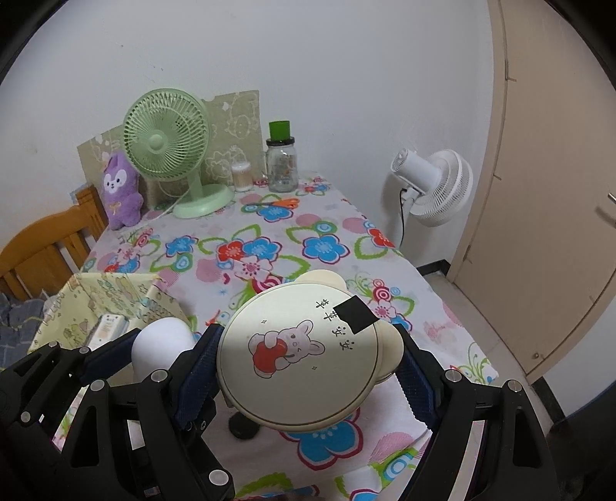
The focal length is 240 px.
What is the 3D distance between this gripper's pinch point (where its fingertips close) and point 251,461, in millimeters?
165

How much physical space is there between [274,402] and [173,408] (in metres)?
0.038

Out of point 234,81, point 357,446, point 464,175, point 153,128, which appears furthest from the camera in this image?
point 464,175

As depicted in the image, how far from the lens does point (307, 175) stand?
0.700 m

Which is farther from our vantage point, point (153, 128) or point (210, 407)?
point (153, 128)

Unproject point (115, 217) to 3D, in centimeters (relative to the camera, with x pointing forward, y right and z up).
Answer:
(49.2, -52.8, 13.0)

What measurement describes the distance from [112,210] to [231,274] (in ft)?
1.511

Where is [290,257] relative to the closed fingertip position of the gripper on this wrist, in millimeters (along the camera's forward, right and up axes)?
(265, -28, 47)

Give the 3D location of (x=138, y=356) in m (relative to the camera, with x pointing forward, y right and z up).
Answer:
(0.101, -0.094, -0.052)

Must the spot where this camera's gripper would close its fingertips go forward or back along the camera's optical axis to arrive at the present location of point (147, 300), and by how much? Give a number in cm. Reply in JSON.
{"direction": "forward", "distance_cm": 7.2}

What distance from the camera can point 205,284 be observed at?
0.350m

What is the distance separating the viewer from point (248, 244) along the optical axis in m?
0.428

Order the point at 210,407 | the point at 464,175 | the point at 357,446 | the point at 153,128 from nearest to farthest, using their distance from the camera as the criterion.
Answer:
the point at 210,407
the point at 357,446
the point at 153,128
the point at 464,175

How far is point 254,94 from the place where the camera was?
1.734ft

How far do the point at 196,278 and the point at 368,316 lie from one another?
33.6cm

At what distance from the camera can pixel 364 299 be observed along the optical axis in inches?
12.63

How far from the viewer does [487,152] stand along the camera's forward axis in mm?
804

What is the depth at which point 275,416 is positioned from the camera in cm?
7.5

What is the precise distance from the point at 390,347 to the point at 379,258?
313 mm

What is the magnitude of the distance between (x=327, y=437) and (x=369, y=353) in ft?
0.543

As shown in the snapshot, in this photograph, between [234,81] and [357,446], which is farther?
[234,81]

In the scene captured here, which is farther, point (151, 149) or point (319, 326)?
point (151, 149)

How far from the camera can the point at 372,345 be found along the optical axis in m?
0.088

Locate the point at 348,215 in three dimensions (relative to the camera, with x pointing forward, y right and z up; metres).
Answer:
(0.500, 0.092, 0.105)

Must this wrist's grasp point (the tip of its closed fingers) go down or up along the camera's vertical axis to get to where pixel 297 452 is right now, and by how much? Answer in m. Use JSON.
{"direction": "down", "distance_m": 0.142}

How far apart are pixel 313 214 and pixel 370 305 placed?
0.261 metres

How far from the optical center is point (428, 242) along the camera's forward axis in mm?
1147
